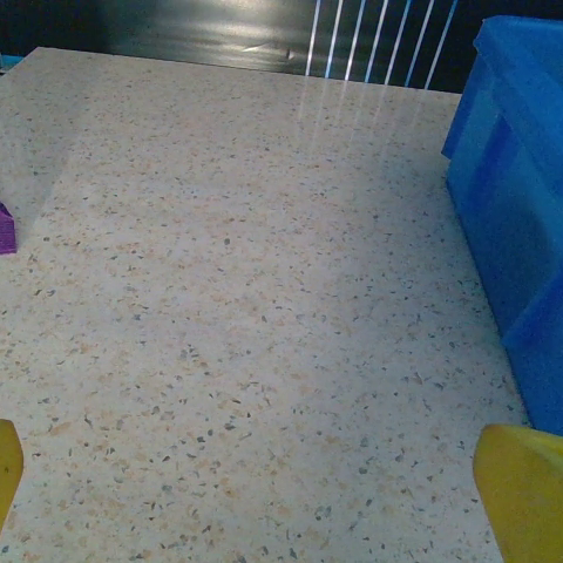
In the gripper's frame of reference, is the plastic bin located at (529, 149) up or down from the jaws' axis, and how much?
Up 3.9 centimeters.
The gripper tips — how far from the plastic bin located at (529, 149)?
15.9 centimeters.
